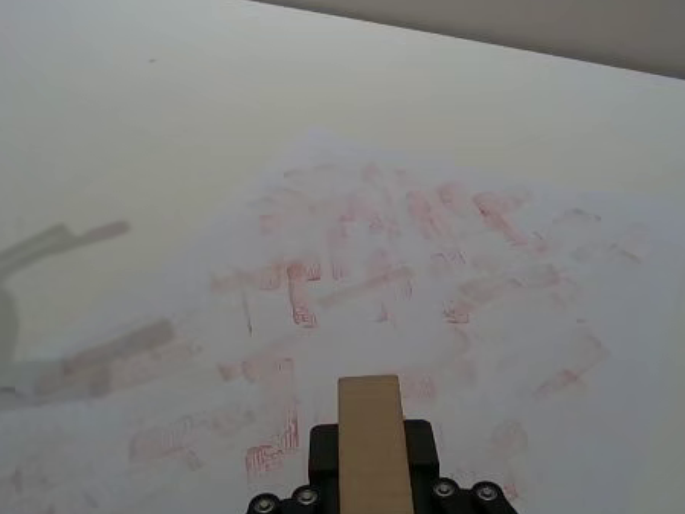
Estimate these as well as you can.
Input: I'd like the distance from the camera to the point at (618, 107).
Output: 358 millimeters.
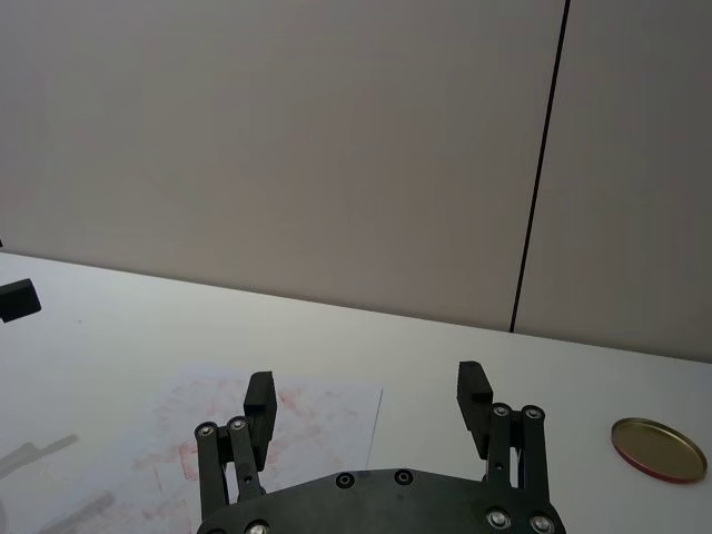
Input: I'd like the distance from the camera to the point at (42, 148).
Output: 627 millimeters.
